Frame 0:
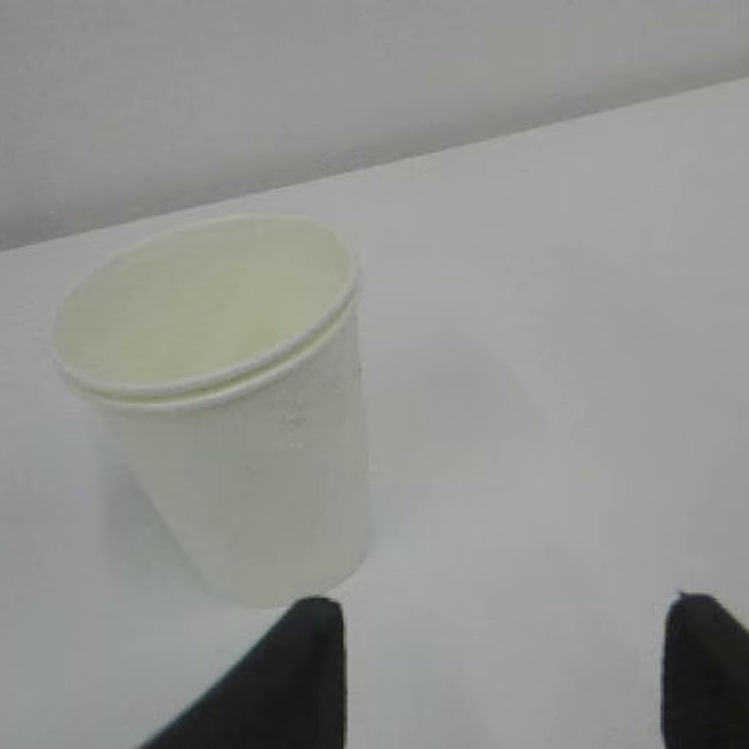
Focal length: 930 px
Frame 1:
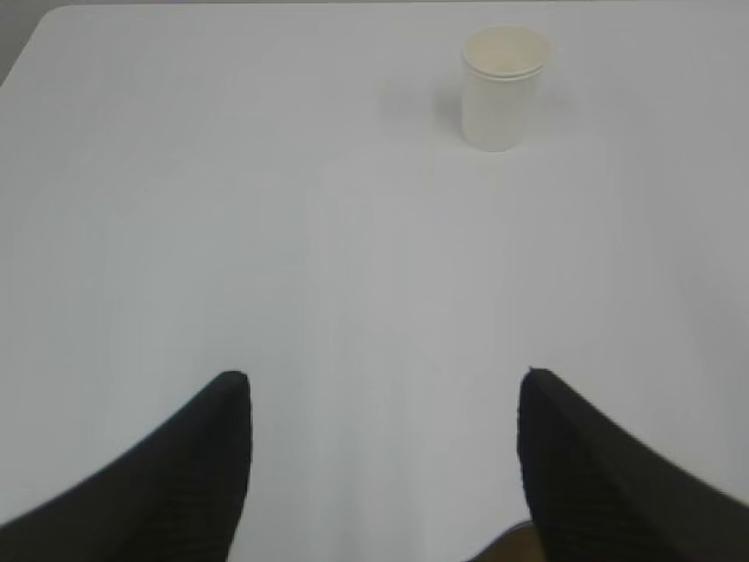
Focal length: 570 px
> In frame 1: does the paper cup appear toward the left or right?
Right.
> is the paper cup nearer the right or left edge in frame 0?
Left.
